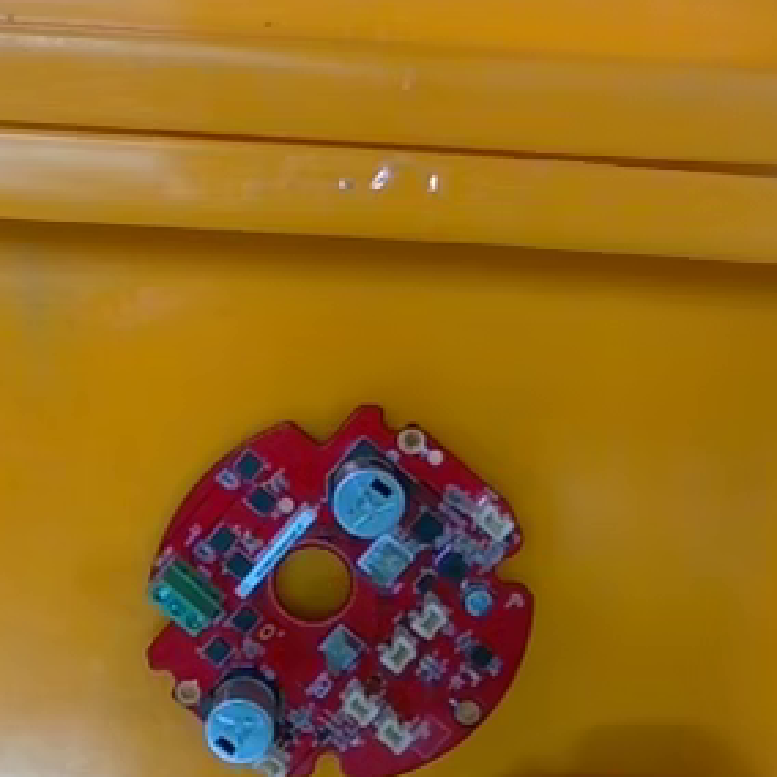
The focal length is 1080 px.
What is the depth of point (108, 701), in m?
0.277
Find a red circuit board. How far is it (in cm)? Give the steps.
Location: (406, 666)
Endpoints: (203, 480), (480, 720)
Size in pixels = √((480 − 203)² + (720 − 480)²) = 367 px
Physical size ≈ 9.0 cm
Distance from the camera = focal length × physical size ÷ size in pixels = 1080 × 9.0 ÷ 367 = 26.5 cm
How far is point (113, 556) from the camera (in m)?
0.267
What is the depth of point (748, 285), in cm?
25.6
